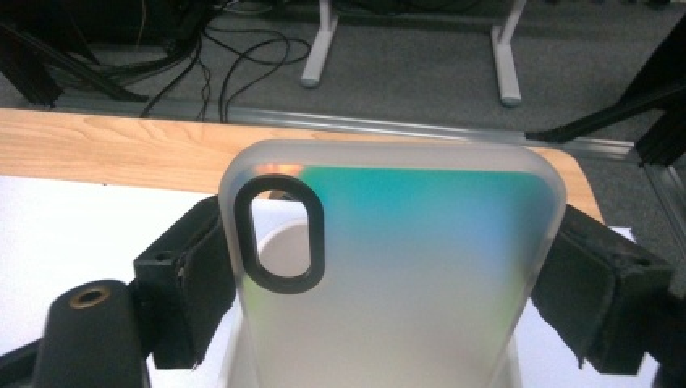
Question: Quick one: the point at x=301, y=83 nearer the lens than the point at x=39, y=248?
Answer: no

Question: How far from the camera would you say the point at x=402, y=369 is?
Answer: 9.1 centimetres

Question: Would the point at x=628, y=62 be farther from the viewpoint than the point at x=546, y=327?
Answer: yes

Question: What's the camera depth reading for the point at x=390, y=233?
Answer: 7.2 centimetres

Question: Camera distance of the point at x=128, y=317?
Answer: 5.7 centimetres

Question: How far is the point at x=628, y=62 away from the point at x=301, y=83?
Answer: 137.2 centimetres

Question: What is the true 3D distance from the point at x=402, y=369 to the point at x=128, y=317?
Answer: 6.6 centimetres

